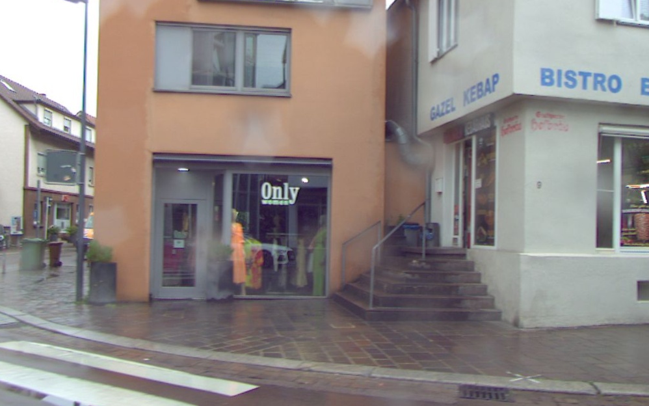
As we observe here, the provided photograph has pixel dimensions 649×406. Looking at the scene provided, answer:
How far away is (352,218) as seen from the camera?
44.7 feet

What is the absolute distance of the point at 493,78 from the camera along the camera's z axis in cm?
1037

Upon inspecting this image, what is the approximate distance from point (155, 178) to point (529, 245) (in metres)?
7.63

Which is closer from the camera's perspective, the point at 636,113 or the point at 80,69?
the point at 636,113

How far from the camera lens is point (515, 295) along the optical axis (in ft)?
33.1

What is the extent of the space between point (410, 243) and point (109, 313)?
19.8ft

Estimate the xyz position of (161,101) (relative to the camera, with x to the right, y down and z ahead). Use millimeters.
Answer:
(-3347, -2006, 12915)

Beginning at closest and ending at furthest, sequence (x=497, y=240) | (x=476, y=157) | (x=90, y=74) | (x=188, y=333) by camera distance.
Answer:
(x=497, y=240), (x=90, y=74), (x=188, y=333), (x=476, y=157)

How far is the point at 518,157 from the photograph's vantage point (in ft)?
34.0

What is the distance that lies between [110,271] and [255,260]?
3.01 m

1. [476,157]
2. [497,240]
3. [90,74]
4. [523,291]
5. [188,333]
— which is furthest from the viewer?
[476,157]

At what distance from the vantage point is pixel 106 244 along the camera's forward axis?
41.0 feet

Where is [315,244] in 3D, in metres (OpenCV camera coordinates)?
(-0.20, 0.86, 13.75)

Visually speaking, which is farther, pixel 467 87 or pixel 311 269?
pixel 311 269

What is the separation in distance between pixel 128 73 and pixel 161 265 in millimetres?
4339

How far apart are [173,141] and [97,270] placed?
9.60ft

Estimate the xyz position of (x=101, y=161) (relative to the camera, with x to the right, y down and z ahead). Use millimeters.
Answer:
(-4524, -820, 12641)

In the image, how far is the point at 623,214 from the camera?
433 inches

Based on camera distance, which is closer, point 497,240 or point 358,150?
point 497,240

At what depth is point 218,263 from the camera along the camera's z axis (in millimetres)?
12829

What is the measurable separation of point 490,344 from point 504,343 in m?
0.32

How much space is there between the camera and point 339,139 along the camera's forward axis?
1357 centimetres

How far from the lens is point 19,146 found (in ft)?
123
